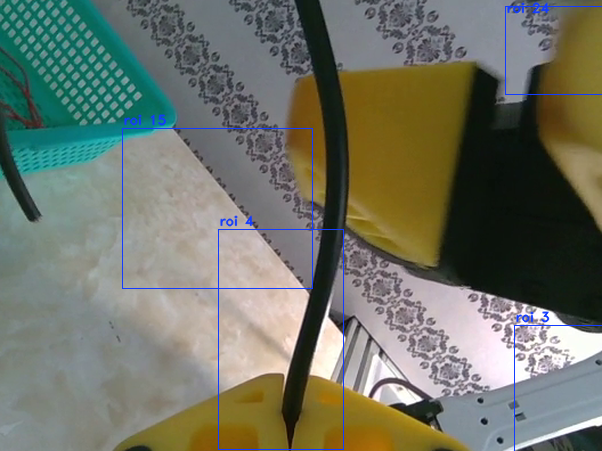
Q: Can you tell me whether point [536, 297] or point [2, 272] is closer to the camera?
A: point [536, 297]
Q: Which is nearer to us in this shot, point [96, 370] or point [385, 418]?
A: point [385, 418]
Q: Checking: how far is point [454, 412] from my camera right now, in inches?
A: 15.5 inches
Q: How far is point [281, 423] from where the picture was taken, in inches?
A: 2.8 inches
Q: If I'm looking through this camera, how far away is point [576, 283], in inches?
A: 4.6 inches
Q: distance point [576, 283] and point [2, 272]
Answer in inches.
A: 14.9 inches
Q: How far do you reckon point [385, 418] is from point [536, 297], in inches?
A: 2.8 inches
